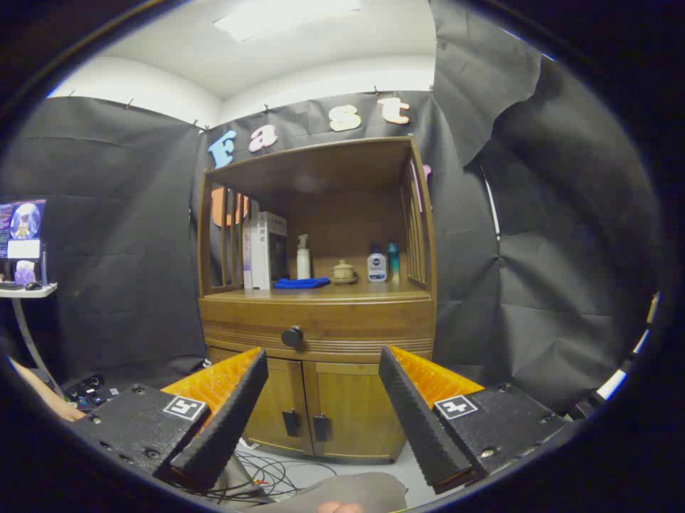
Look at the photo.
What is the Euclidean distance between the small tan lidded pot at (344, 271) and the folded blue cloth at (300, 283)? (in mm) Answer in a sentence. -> The segment joining the small tan lidded pot at (344, 271) and the folded blue cloth at (300, 283) has a length of 143 mm.
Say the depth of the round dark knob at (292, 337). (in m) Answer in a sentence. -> The round dark knob at (292, 337) appears at a camera distance of 0.41 m.
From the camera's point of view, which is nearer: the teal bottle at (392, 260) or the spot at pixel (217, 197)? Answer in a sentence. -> In the depth comparison of the teal bottle at (392, 260) and the spot at pixel (217, 197), the closer one is the teal bottle at (392, 260).
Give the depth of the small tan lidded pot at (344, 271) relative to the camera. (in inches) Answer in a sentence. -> The range from the camera to the small tan lidded pot at (344, 271) is 29 in.
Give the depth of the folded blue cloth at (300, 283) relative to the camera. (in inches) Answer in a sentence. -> The folded blue cloth at (300, 283) lies at roughly 27 in from the camera.
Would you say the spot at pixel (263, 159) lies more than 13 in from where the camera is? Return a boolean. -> true
